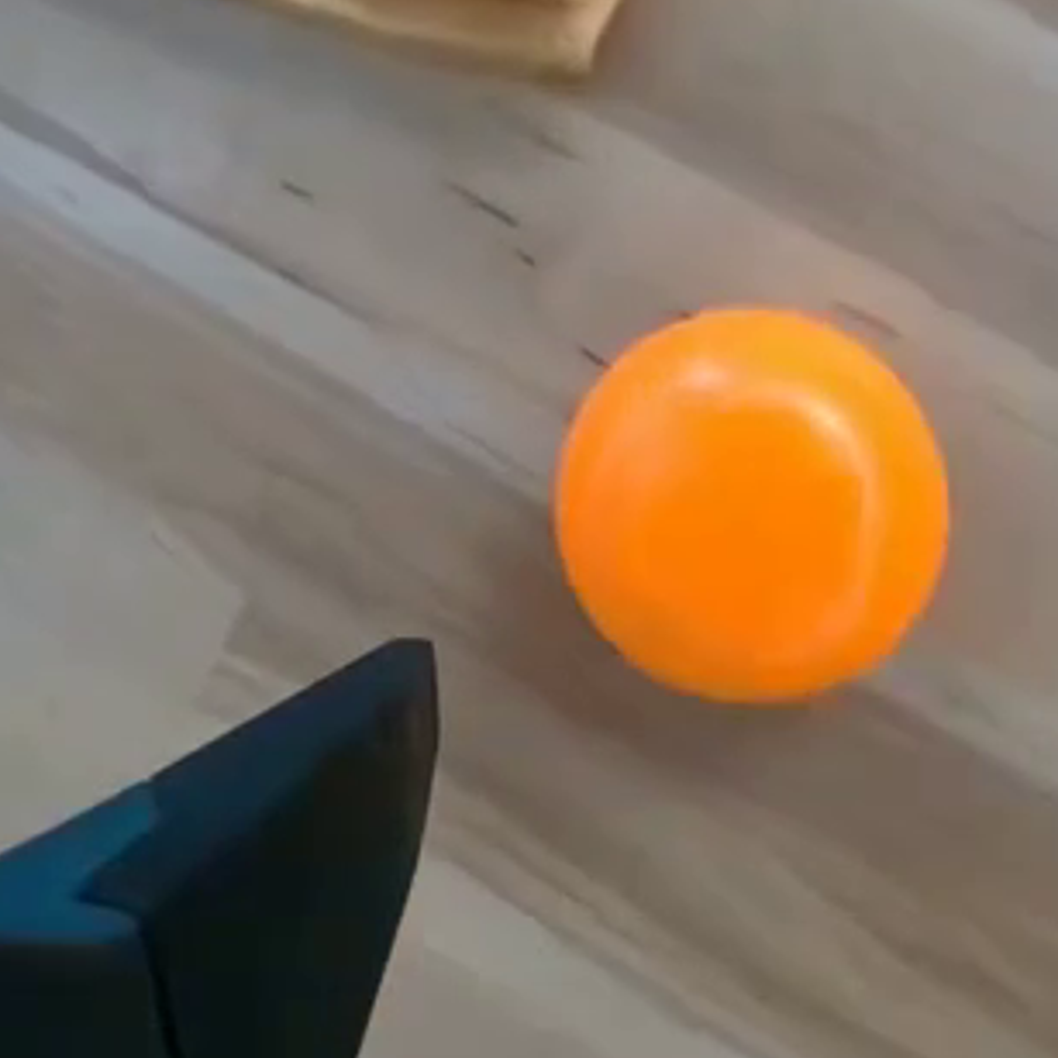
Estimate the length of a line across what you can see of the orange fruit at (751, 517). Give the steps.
Physical size ≈ 5.3 cm
Edges: (751, 308), (751, 701)
Size in pixels = 701 − 308 = 393 px
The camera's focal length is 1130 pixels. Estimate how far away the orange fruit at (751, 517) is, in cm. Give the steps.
Depth = focal length × physical size ÷ size in pixels = 1130 × 5.3 ÷ 393 = 15.2 cm
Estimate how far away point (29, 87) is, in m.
0.193
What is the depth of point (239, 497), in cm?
19.2
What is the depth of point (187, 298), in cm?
19.2
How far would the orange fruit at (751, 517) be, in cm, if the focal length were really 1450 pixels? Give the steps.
Depth = focal length × physical size ÷ size in pixels = 1450 × 5.3 ÷ 393 = 19.6 cm
